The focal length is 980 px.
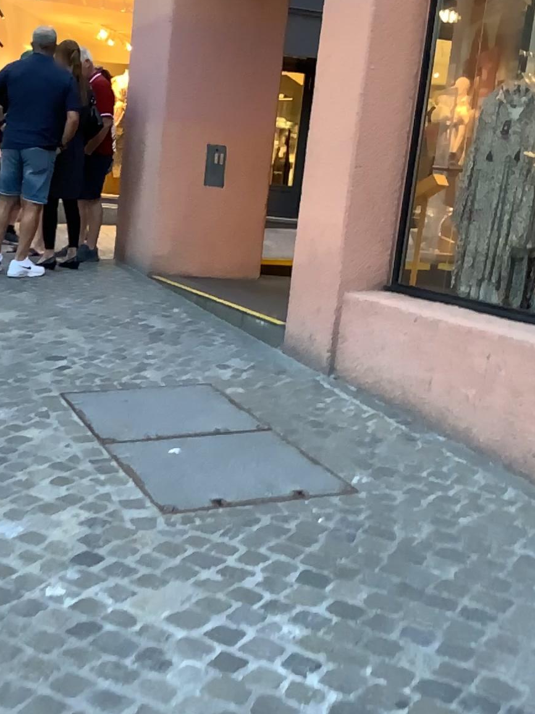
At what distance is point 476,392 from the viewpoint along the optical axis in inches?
153

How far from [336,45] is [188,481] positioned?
2.40 meters

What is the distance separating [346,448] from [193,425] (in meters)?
0.62

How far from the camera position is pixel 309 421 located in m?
4.12

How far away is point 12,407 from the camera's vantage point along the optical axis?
402cm

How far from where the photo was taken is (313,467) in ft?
11.8

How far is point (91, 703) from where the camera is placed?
202 centimetres

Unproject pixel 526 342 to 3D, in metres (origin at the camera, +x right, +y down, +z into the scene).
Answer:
(0.95, -0.05, 3.65)

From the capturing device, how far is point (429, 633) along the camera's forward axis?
2449mm

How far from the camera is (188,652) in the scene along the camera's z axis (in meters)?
2.26

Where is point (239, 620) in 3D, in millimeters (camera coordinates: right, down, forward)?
(-70, 657, 2439)

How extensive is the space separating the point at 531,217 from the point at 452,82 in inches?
32.3

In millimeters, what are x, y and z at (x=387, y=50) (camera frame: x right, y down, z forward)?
(564, -1445, 4676)

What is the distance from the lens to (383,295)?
4558mm

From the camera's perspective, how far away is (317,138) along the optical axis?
4842mm
